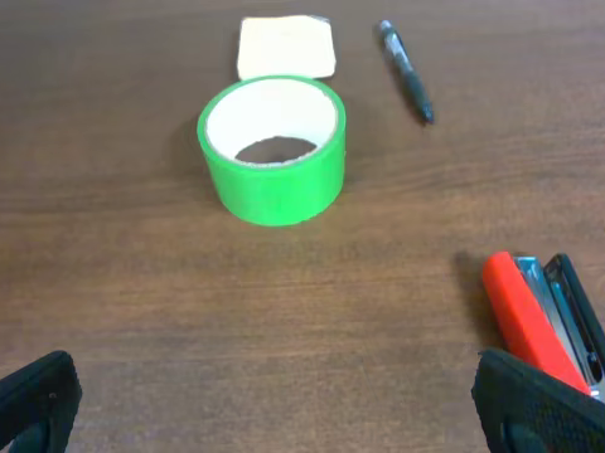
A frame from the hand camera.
<question>How far must the end effector travel sideways and vertically to aim directly at the pen located at (395, 45)? No need to be exact. Reply in plain English.</question>
<answer>Adjust 96 millimetres right and 59 millimetres up.</answer>
<question>How far forward along the gripper's axis does the pen located at (395, 45) sit relative to the gripper's fingertips? No need to be exact. Reply in plain English.</question>
<answer>Estimated 309 millimetres.</answer>
